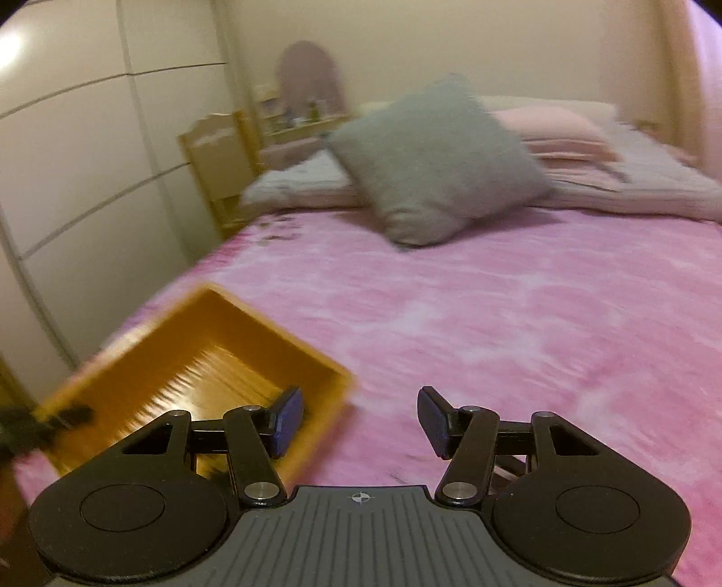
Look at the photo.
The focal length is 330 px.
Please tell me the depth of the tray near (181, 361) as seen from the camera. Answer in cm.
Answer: Around 34.9cm
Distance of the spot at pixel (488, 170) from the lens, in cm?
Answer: Around 61.3cm
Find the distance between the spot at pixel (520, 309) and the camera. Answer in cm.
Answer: Around 45.2cm
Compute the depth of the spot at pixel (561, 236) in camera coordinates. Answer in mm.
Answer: Around 615mm
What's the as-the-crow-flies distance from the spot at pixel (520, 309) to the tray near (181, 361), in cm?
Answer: Around 45.5cm
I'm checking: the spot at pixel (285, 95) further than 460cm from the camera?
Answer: No
